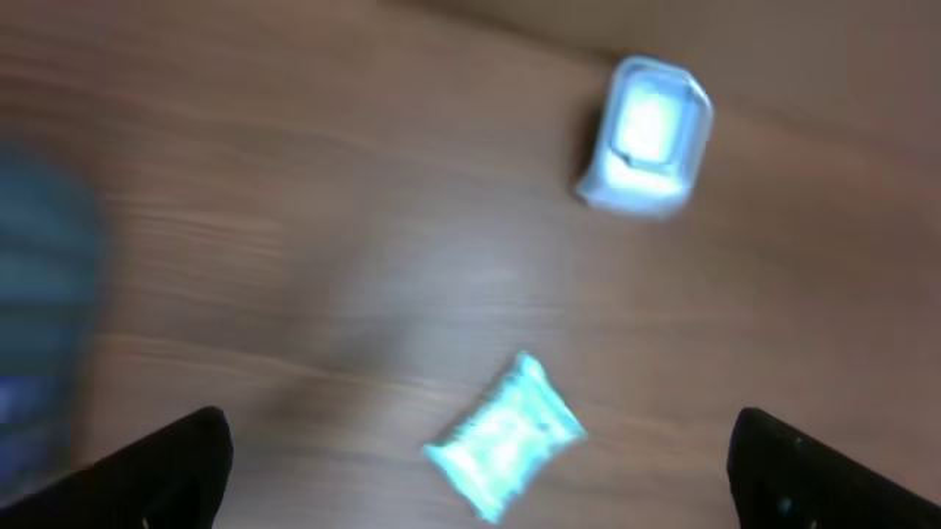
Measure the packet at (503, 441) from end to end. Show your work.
Real span ≈ 12.6 cm
Opposite edges: (456, 488), (555, 391)
Span in the image = √((555 - 456)² + (488 - 391)²) = 139 px
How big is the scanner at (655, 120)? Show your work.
Real span ≈ 14.7 cm
Opposite edges: (626, 212), (674, 64)
Span in the image = √((674 - 626)² + (212 - 64)²) = 156 px
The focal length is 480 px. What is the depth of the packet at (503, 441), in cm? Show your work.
Distance from the camera = focal length × real span / span in the image = 480 × 12.6 / 139 = 43.5 cm
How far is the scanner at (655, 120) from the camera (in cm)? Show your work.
Distance from the camera = focal length × real span / span in the image = 480 × 14.7 / 156 = 45.2 cm
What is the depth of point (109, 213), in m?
0.410
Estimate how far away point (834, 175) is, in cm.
58.6
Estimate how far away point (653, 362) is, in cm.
50.4
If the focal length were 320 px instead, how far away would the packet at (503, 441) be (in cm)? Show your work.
Distance from the camera = focal length × real span / span in the image = 320 × 12.6 / 139 = 29.0 cm
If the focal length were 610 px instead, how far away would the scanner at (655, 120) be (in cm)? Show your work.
Distance from the camera = focal length × real span / span in the image = 610 × 14.7 / 156 = 57.5 cm
